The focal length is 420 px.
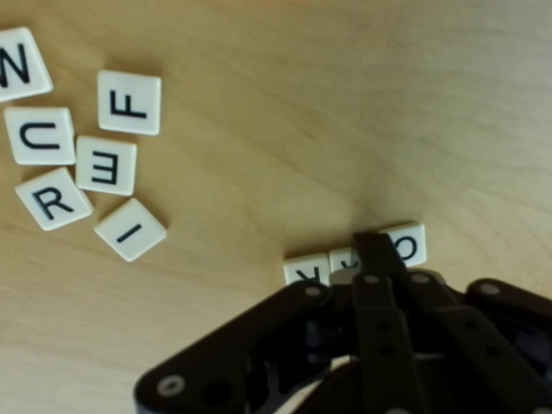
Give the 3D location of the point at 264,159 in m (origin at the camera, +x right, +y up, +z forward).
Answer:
(-0.004, 0.017, 0.155)

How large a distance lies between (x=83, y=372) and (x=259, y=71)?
0.481 ft

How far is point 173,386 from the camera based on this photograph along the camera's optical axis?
0.09 metres

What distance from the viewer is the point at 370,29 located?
0.458ft

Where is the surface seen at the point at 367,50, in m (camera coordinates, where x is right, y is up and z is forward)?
(0.031, 0.053, 0.142)

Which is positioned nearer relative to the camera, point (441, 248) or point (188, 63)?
point (188, 63)

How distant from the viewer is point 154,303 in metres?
0.17

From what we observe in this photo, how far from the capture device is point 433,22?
140mm

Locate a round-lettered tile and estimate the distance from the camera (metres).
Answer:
(411, 241), 0.171 metres

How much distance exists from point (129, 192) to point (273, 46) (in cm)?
7.0

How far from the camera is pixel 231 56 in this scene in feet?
0.46

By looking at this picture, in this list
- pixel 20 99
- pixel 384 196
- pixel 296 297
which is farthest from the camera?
pixel 384 196

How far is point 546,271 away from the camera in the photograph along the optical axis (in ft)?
0.61

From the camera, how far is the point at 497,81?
150mm

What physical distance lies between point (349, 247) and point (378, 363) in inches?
3.58

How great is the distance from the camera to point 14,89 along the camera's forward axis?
0.440ft

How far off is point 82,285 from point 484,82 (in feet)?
0.56

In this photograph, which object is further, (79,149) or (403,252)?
(403,252)
